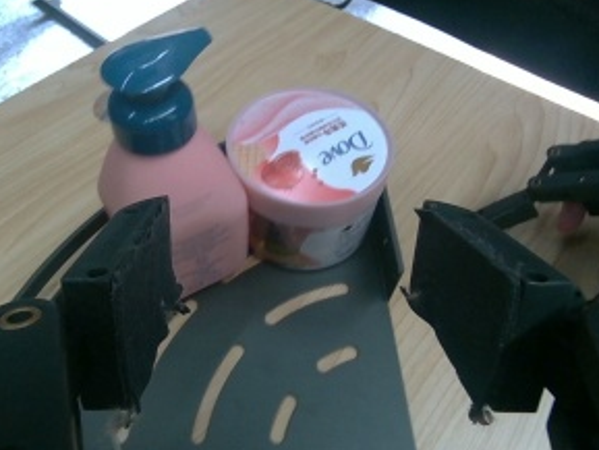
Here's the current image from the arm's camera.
The surface at (465, 241) and the surface at (106, 200) are 18 centimetres apart.
The estimated depth of the surface at (465, 241) from the camera is 9 centimetres.
The distance between the lens and the surface at (5, 278) is 27 centimetres.
In this image, the depth of the surface at (106, 200) is roughly 21 centimetres.
Taking depth into account, the surface at (5, 278) and the surface at (121, 166) are 15 centimetres apart.
The estimated depth of the surface at (121, 166) from the camera is 20 centimetres.
The surface at (305, 96) and the surface at (554, 75) are 109 centimetres apart.
